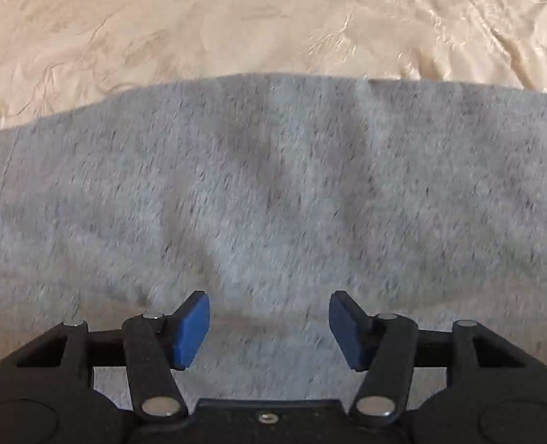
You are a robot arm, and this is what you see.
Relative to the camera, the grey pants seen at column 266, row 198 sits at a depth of 24.7 centimetres.
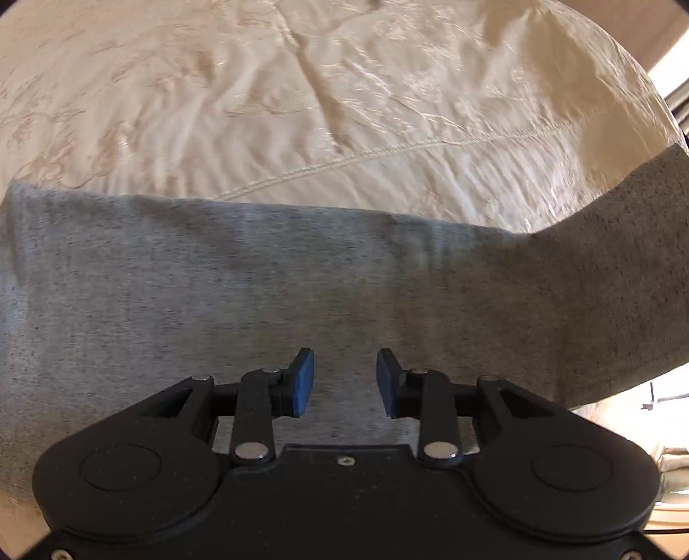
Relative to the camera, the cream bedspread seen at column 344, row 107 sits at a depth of 26.0 centimetres.
